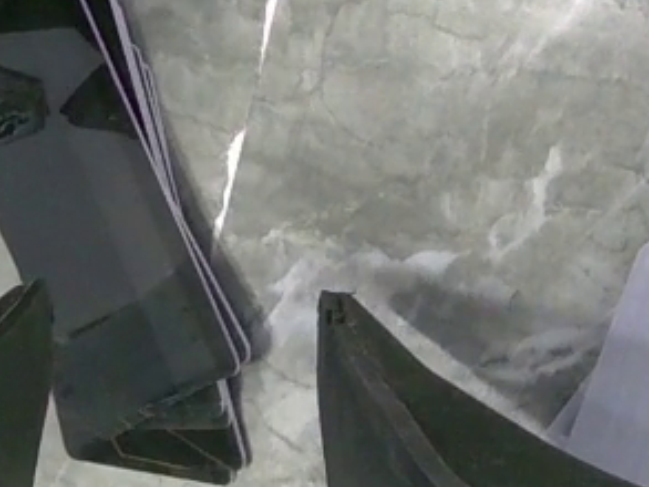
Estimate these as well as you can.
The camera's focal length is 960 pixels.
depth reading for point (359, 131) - 16cm
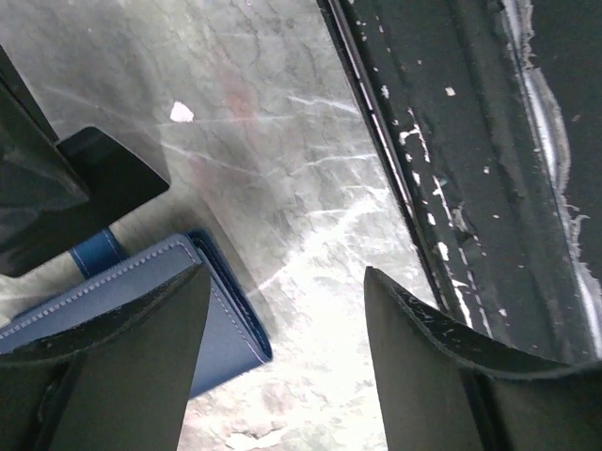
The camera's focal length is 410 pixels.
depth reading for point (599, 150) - 19cm
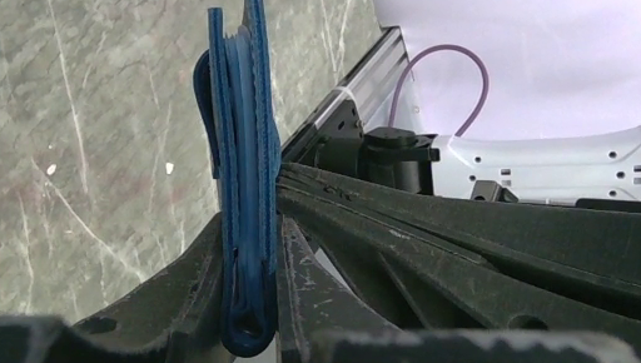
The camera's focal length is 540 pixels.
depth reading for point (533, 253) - 15cm
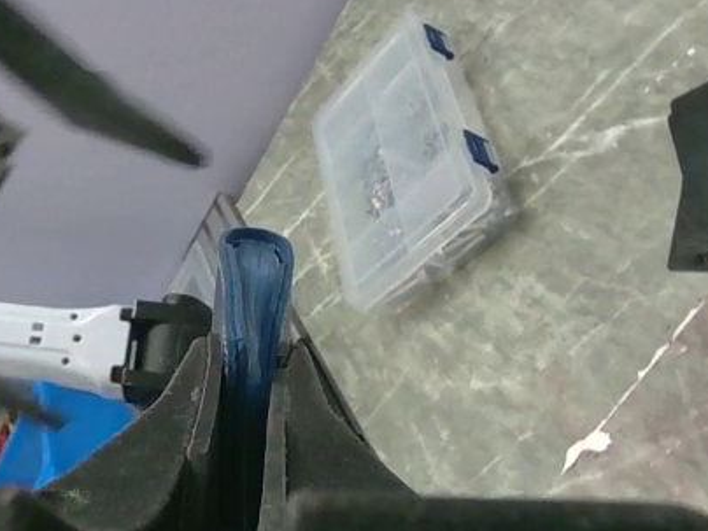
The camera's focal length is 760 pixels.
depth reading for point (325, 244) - 68cm
